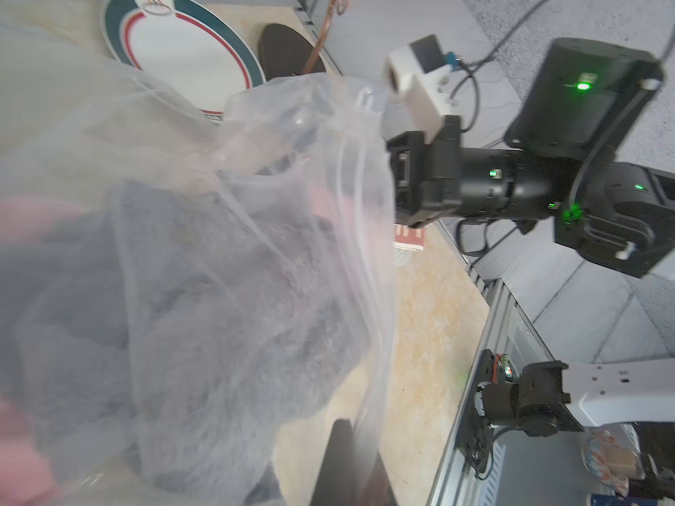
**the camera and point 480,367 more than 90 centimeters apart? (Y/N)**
N.

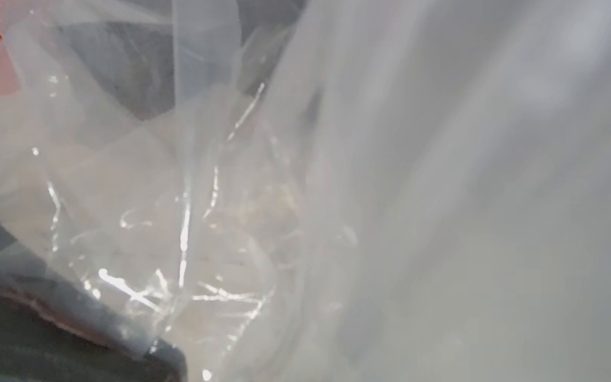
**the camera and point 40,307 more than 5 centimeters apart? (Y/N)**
Y.

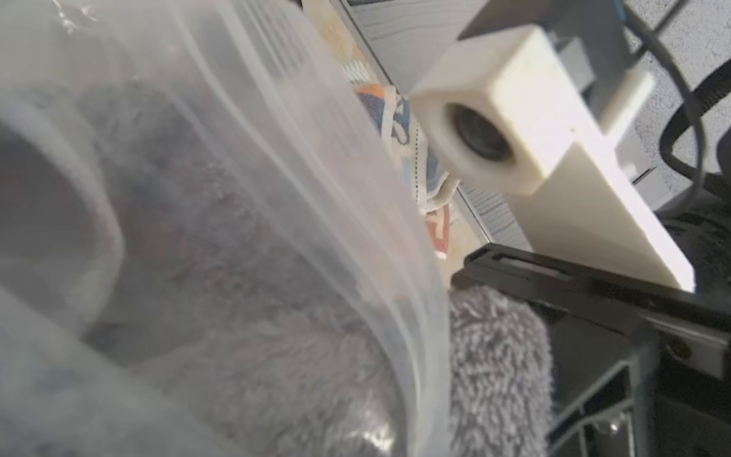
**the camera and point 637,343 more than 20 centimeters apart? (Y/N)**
N.

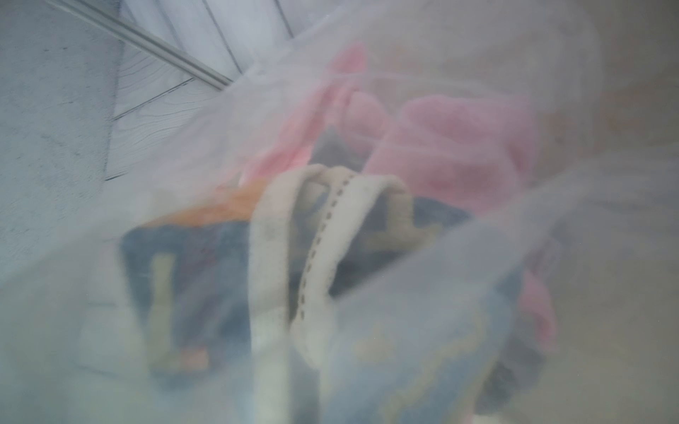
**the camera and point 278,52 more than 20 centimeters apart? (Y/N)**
Y.

